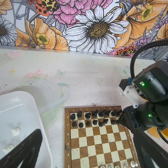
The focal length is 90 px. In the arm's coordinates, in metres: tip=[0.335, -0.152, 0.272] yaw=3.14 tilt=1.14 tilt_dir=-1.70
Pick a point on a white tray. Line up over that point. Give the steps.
White tray: at (0, 104)
Where the gripper would land: (66, 151)
Error right in the picture ≈ -0.211 m
Error up in the picture ≈ 0.108 m
Picture right, in the arm's axes = (cos(yaw), sin(yaw)) = (cos(3.14), sin(3.14)) = (-1.000, 0.002)
Picture up, in the arm's axes = (-sin(yaw), cos(yaw)) = (-0.002, -1.000)
Move = error right * picture right + error up * picture up = -0.211 * (-1.000, 0.002) + 0.108 * (-0.002, -1.000) = (0.211, -0.108) m
Target = tip + move = (0.335, -0.152) + (0.211, -0.108) = (0.546, -0.260) m
Distance to move = sqrt(0.211^2 + (-0.108)^2) = 0.237 m
Lined up before moving (within 0.02 m)? 0.237 >= 0.02, so no
